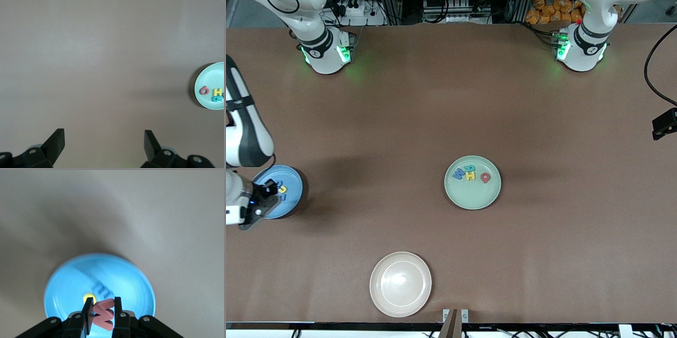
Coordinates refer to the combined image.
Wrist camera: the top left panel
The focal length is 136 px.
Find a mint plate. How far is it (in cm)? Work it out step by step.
Location: (210, 74)
Edges: (208, 66), (208, 108)
Size in the image = 108 − 66 = 42 px
True size ≈ 17.8 cm
Depth = focal length × true size ÷ size in the image = 136 × 17.8 ÷ 42 = 57.6 cm
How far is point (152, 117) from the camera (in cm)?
61.2
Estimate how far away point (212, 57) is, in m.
0.549
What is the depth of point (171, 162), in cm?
9.5
